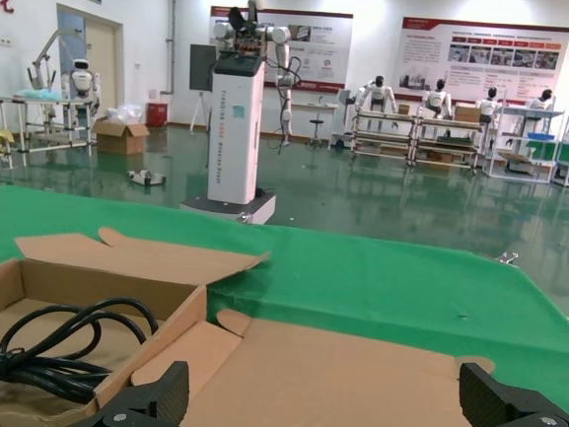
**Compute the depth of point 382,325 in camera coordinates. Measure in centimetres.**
48.1

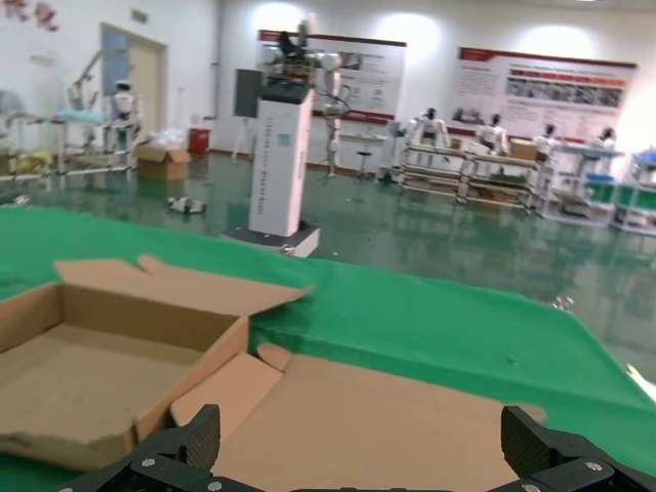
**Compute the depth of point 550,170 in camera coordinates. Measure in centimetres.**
532.4

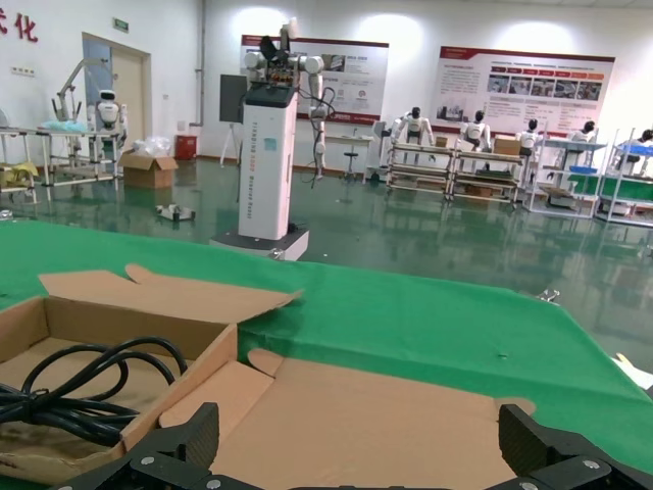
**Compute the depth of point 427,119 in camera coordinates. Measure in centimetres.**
615.0

